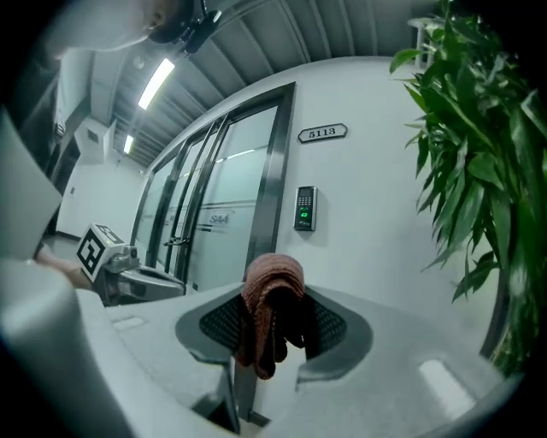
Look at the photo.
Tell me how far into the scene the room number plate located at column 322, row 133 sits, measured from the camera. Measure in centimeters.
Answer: 61.2
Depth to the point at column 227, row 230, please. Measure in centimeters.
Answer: 78.3
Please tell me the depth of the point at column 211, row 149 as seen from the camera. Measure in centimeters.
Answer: 106.8
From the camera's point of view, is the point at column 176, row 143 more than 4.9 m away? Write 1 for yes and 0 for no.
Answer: 0
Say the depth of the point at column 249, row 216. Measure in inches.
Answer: 28.9
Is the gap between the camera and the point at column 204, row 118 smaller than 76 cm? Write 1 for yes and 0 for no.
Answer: 0
